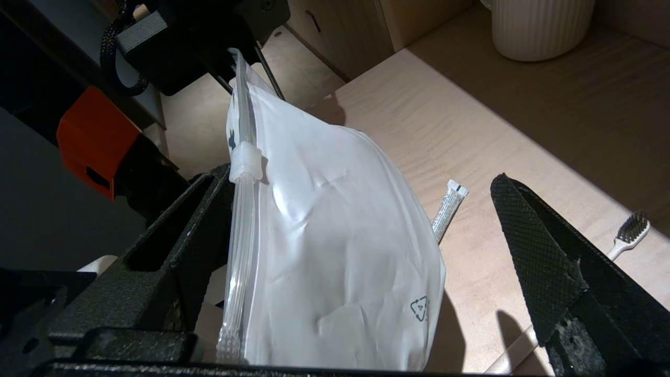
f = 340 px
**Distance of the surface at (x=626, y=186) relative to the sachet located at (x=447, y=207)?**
128 millimetres

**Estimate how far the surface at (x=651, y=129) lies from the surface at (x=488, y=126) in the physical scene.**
121 millimetres

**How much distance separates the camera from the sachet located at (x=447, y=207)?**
289 millimetres

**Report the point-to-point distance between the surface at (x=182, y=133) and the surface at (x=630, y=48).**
2260 millimetres

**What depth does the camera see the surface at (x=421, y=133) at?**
359 millimetres

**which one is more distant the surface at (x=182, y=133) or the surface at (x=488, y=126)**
the surface at (x=182, y=133)

